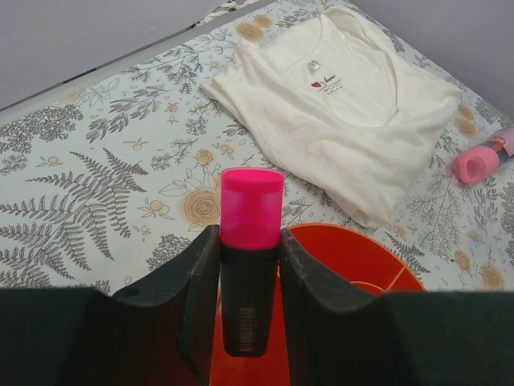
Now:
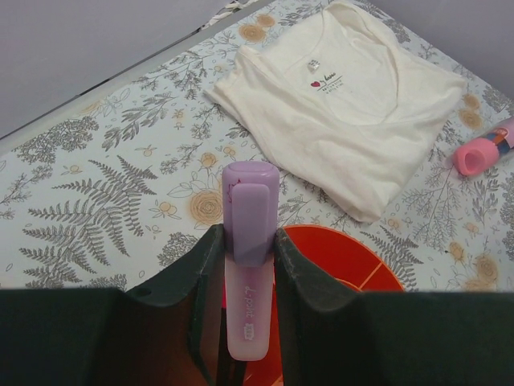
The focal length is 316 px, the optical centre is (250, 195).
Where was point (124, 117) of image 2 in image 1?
[112, 108]
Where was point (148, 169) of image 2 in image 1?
[137, 164]
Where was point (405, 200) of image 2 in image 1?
[408, 206]
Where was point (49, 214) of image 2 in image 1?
[20, 210]
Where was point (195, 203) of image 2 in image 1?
[190, 203]
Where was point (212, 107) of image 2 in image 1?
[208, 102]
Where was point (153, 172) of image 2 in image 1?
[143, 167]
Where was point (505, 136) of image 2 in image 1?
[504, 144]
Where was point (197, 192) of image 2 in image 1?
[192, 191]
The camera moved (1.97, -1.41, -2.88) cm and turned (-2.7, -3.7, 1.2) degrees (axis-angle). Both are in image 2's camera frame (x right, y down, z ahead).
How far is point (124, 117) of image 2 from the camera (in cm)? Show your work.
In image 1: (112, 108)
Lens distortion: small
Corrected for the turn = (112, 108) rotated by (2.7, 3.7, -1.2) degrees = (132, 97)
Parallax in y = 97 - 117 = -20 px
Pixels from centre = 97 - 195 = -98 px
Depth = (focal length · move down - pixels from centre · move ahead) / parallax = (316 · (-1.41) - (-98) · (-2.88)) / (-20) = (-445.56 - 282.24) / (-20) = -727.8 / (-20) = 36.4 cm
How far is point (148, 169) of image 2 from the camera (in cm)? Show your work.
In image 1: (137, 164)
Lens distortion: small
Corrected for the turn = (137, 164) rotated by (2.7, 3.7, -1.2) degrees = (158, 152)
Parallax in y = 152 - 169 = -17 px
Pixels from centre = 152 - 195 = -43 px
Depth = (focal length · move down - pixels from centre · move ahead) / parallax = (316 · (-1.41) - (-43) · (-2.88)) / (-17) = (-445.56 - 123.84) / (-17) = -569.4 / (-17) = 33.5 cm
